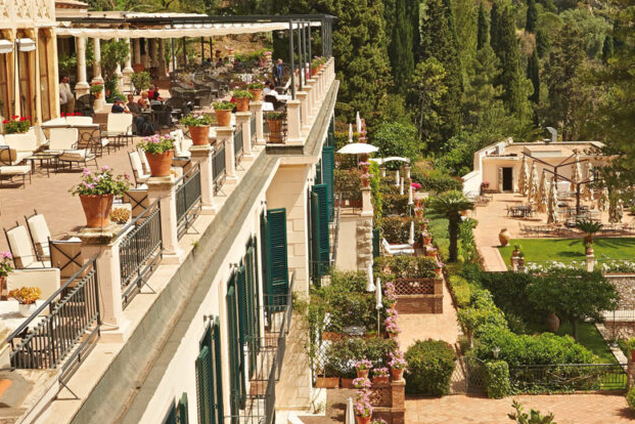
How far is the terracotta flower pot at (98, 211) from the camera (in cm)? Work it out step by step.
Edges: (96, 194), (96, 228)
Real size ≈ 27.2 cm
Size in pixels = 228 − 194 = 34 px
Focal length ≈ 1080 px
Distance from the camera = focal length × real size ÷ size in pixels = 1080 × 27.2 ÷ 34 = 864.0 cm
